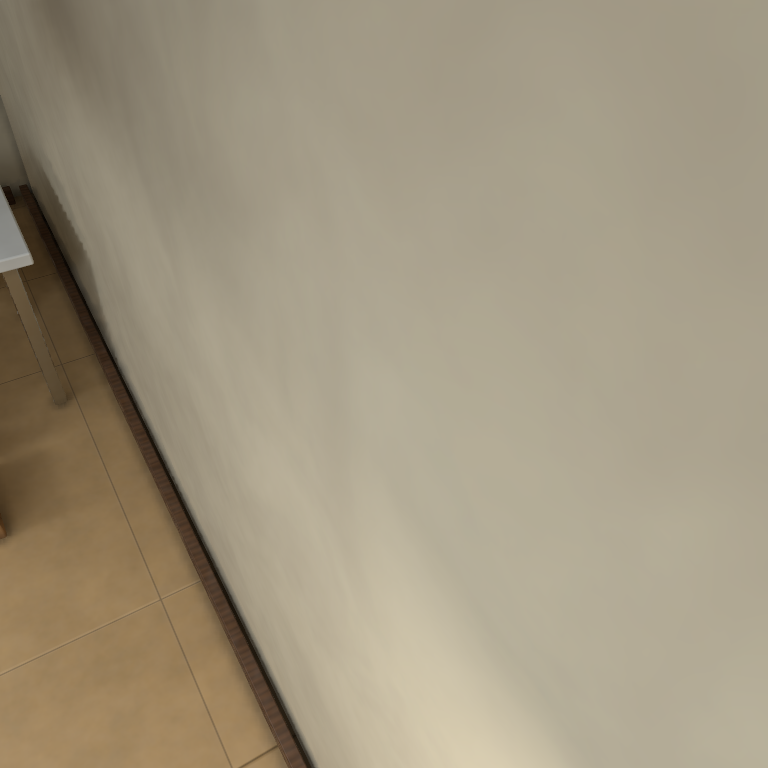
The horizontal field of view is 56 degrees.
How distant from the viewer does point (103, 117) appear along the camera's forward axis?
140.5 centimetres

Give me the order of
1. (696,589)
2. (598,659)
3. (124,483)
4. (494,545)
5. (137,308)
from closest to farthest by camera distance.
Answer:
1. (696,589)
2. (598,659)
3. (494,545)
4. (137,308)
5. (124,483)

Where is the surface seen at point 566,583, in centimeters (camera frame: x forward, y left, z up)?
(51.3, -12.9, -14.1)

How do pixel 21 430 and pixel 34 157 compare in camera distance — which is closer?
pixel 21 430

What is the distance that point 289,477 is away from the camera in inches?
43.87

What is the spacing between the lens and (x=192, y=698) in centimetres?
220.6

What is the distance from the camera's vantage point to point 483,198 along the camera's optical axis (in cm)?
44.1

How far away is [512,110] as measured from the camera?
0.391 meters

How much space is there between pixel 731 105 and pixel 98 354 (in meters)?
3.010

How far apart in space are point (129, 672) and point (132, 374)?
1.017 meters

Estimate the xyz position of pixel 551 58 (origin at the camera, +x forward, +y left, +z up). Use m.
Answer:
(0.354, -0.082, 0.159)

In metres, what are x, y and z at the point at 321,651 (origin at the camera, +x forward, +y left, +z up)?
(1.374, 0.119, -0.508)

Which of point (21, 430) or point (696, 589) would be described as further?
point (21, 430)

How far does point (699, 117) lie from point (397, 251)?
289mm

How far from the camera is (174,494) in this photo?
8.443 feet

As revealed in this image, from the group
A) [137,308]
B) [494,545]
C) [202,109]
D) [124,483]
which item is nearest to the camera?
[494,545]

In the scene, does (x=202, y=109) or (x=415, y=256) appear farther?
(x=202, y=109)

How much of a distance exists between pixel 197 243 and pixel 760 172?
0.938 meters

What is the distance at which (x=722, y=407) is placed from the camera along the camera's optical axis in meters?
0.337

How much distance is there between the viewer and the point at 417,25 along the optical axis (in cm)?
43.8

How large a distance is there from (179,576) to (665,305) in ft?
7.807

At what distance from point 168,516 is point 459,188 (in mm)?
2386

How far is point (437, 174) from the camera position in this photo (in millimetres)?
475
